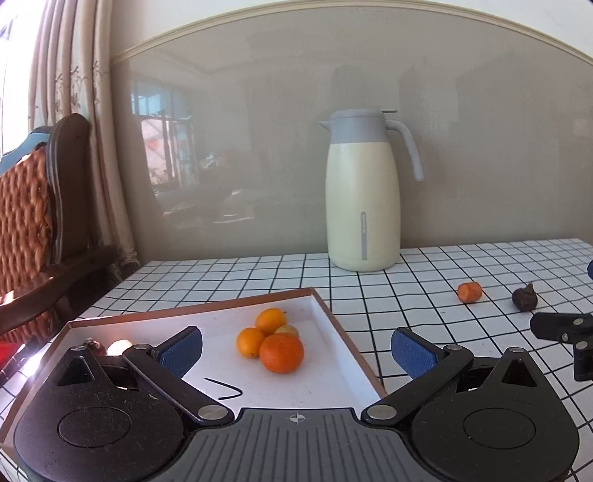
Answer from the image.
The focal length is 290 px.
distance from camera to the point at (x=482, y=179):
0.540 m
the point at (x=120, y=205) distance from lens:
0.616 m
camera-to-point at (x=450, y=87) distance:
0.494 m
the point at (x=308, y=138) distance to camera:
0.565 m
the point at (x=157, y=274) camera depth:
0.559 m
